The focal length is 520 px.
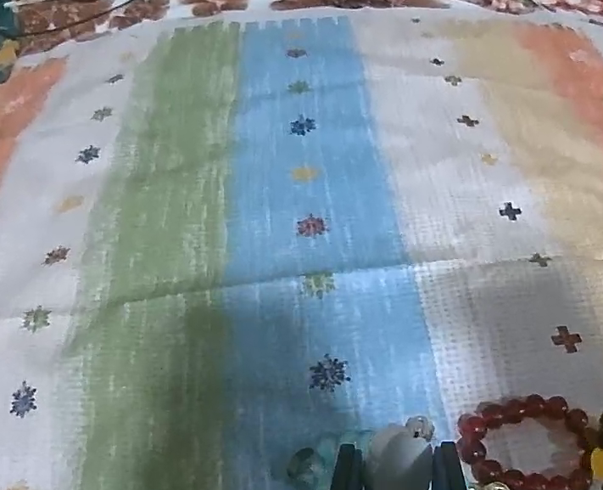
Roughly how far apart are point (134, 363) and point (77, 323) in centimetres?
5.5

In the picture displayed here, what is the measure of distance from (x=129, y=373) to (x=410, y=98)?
0.331m

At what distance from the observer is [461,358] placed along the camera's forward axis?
27.6 cm

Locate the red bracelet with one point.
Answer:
[527, 446]

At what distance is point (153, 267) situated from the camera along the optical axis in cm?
33.9

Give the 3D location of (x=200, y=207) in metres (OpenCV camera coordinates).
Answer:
(-0.074, -0.028, 0.375)

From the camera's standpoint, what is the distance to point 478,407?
257 millimetres

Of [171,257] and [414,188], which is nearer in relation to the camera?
[171,257]

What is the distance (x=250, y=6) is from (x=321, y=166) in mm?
342

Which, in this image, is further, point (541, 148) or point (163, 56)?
point (163, 56)

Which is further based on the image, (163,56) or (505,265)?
(163,56)

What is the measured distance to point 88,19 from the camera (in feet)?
2.102

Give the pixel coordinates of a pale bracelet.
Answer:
(400,463)

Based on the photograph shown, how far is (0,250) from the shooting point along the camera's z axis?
1.191 ft

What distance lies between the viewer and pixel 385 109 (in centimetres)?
44.4

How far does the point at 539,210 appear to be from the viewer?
35.2 centimetres

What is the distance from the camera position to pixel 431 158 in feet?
1.299

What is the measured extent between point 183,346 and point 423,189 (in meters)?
0.201

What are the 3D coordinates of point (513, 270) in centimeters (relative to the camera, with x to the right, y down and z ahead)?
(13.4, 1.4, 31.3)
